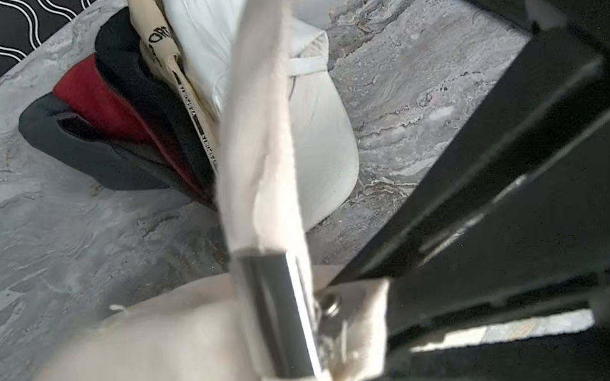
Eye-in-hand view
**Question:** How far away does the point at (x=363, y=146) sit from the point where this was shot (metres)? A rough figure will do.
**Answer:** 0.48 metres, roughly.

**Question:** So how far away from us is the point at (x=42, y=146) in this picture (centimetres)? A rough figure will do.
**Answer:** Somewhere near 43 centimetres.

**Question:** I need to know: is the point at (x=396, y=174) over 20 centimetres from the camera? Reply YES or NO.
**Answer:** YES.

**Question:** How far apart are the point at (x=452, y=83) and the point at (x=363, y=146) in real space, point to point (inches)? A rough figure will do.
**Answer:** Around 5 inches.

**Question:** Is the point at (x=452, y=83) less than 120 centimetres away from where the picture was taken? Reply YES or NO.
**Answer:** YES.

